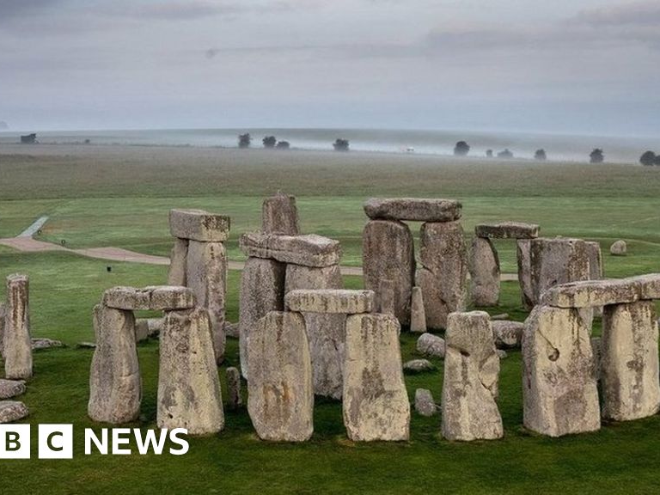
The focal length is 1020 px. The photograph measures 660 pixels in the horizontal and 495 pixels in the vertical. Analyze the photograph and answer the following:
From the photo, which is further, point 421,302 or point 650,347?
point 421,302

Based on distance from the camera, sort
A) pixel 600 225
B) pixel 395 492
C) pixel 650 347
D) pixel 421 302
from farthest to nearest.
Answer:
pixel 600 225 > pixel 421 302 > pixel 650 347 > pixel 395 492

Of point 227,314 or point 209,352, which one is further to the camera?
point 227,314

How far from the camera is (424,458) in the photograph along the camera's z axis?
1533 centimetres

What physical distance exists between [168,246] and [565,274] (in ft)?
70.5

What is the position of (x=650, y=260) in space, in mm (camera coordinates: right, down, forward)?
(11254, 469, 35590)

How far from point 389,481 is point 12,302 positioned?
919 centimetres

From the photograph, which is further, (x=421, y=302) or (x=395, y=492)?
(x=421, y=302)

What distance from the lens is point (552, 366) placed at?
16.0 metres

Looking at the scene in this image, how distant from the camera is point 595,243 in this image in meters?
26.5

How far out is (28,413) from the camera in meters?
17.8

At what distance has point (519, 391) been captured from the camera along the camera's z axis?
18698mm

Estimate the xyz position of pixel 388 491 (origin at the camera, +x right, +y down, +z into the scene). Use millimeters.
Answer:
(815, 3383, 14150)

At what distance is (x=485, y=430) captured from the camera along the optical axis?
52.6 feet

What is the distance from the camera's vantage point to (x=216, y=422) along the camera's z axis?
16607 mm

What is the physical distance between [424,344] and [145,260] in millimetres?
18446

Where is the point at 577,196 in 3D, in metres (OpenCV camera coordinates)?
(18.53, -3.84, 76.16)

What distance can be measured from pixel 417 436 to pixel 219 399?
326 centimetres

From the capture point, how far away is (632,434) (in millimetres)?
16310

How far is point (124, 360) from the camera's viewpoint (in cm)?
1706

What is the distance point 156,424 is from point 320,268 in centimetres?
410

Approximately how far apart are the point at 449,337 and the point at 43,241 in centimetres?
3231

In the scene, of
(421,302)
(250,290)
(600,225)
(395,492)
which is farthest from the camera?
(600,225)
